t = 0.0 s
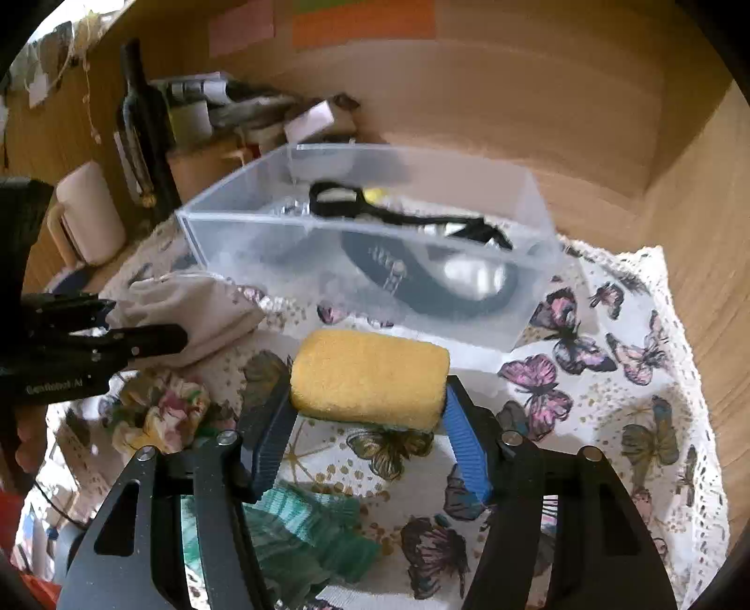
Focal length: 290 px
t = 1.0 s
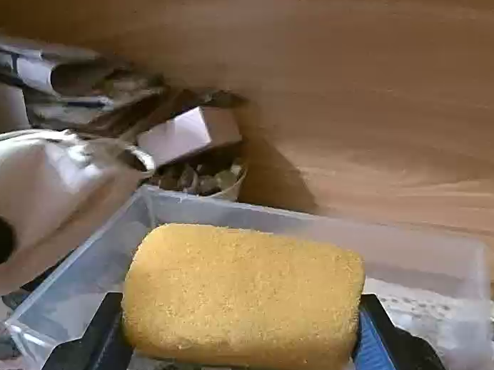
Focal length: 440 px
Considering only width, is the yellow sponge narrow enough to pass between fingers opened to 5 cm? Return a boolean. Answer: True
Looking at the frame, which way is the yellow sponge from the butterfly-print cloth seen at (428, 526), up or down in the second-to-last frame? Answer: up
